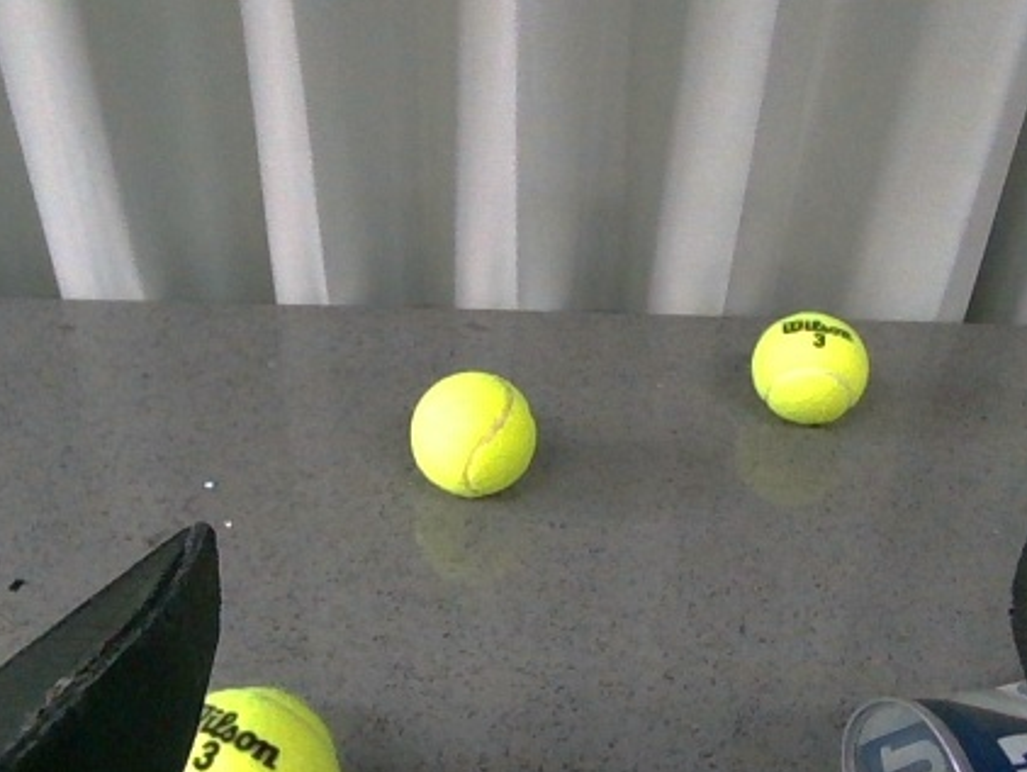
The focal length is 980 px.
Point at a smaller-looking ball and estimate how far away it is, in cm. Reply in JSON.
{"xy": [809, 354], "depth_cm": 57.3}
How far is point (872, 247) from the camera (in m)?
0.706
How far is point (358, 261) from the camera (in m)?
0.699
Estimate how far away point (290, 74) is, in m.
0.612
